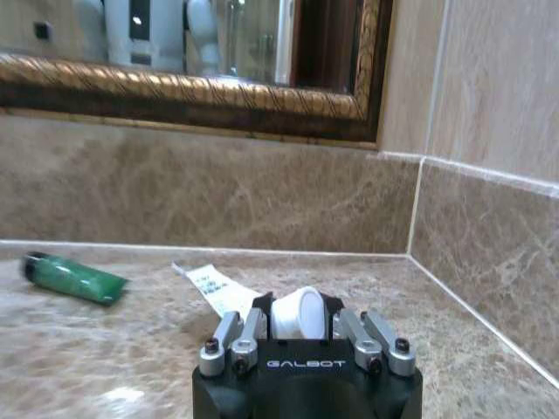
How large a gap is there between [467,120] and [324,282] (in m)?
0.245

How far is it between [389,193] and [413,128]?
8.4cm

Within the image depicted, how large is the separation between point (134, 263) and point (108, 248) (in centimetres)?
5.7

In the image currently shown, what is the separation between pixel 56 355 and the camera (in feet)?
0.735

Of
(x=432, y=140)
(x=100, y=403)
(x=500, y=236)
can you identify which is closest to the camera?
(x=100, y=403)

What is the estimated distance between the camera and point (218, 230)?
0.413 metres

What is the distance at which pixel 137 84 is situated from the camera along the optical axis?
356 millimetres

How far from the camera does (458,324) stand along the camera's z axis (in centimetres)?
30.8

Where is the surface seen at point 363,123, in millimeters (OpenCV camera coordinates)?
(121, -102, 414)

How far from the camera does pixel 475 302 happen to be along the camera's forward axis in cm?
33.1

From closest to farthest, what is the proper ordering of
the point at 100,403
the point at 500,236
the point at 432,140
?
the point at 100,403 → the point at 500,236 → the point at 432,140

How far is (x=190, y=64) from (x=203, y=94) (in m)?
0.037

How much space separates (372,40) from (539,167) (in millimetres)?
228

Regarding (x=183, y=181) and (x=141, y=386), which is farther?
(x=183, y=181)

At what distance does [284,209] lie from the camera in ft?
1.384

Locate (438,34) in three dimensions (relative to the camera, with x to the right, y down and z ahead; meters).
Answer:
(0.233, -0.202, 0.416)

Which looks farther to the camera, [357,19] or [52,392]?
[357,19]

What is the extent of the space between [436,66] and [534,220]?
230 mm

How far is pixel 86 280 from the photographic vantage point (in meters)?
0.284

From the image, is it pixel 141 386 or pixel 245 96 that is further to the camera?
pixel 245 96

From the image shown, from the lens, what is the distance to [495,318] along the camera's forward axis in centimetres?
30.5

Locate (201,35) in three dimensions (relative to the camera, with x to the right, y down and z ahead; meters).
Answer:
(-0.105, -0.179, 0.374)

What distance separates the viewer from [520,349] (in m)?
0.278
